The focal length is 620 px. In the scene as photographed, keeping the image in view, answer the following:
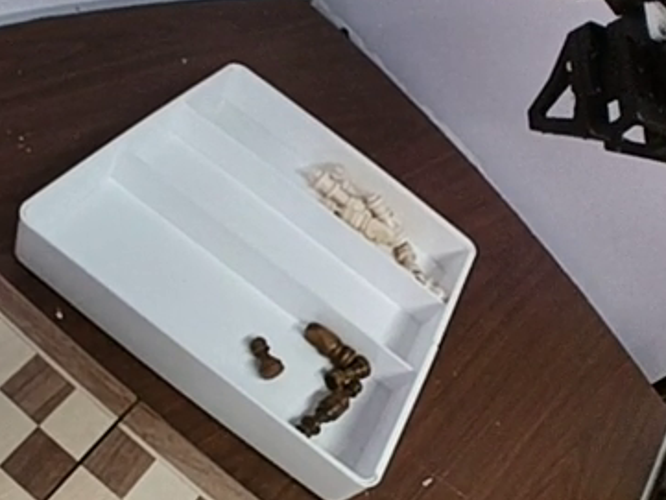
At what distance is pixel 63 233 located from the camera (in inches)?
15.14

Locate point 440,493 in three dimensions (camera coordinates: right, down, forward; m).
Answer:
(0.079, 0.170, 0.414)

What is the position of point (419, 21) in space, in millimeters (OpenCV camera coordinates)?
(115, -296, 768)

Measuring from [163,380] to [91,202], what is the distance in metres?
0.141

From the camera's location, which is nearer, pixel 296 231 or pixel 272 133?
pixel 296 231

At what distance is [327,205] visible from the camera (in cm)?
51.5

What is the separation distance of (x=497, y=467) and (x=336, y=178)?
275 mm

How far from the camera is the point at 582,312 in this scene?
2.156 ft

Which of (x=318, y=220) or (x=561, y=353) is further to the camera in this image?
(x=561, y=353)

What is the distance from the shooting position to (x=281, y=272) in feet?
1.406

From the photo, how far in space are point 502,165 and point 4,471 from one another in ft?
2.193

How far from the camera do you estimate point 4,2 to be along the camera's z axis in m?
0.498

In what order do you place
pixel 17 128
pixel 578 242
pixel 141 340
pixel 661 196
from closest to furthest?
pixel 141 340 < pixel 17 128 < pixel 661 196 < pixel 578 242

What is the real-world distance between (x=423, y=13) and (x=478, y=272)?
36.5 cm

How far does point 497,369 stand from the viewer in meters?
0.525

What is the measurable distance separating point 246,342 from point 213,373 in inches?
2.66

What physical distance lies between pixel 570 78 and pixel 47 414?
1.132ft

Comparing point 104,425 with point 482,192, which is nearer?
point 104,425

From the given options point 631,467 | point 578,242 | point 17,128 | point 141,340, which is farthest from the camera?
point 578,242

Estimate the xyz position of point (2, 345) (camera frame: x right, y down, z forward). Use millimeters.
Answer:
(-176, 49, 296)

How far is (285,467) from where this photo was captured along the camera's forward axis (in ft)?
1.187

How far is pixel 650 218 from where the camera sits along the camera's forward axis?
0.674 m

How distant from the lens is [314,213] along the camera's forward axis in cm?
48.5
